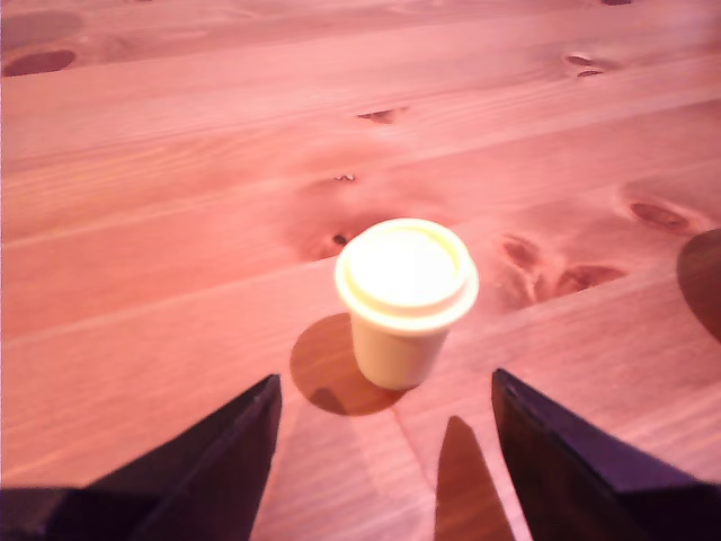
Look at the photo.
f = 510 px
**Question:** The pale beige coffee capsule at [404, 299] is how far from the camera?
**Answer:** Around 11.5 centimetres

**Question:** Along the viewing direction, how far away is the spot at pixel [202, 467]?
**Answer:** Around 8.8 centimetres

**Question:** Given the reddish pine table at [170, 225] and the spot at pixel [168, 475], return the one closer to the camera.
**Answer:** The spot at pixel [168, 475]

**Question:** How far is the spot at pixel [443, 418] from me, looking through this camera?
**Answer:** Around 14.5 centimetres

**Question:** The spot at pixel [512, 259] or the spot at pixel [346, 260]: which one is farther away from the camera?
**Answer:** The spot at pixel [512, 259]

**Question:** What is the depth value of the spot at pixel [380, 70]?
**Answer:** Around 29.0 centimetres

